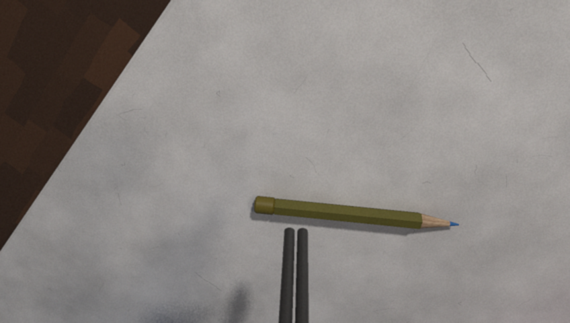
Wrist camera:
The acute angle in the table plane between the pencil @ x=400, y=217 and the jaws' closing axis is 4 deg.
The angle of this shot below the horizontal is 61 deg.
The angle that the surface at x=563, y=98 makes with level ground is 0 deg.
